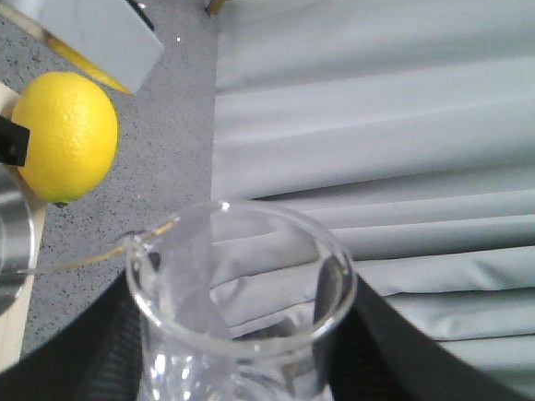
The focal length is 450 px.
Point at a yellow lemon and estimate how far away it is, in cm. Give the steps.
Position in the image: (68, 114)
Opposite edges: (58, 72), (75, 198)
Size in pixels = √((75 - 58)² + (198 - 72)²) = 127 px
Real size ≈ 8.1 cm
Distance from the camera = focal length · real size / size in pixels = 450 · 8.1 / 127 = 28.7 cm
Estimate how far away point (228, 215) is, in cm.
12.1
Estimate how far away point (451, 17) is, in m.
0.65
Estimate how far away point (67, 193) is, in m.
0.28
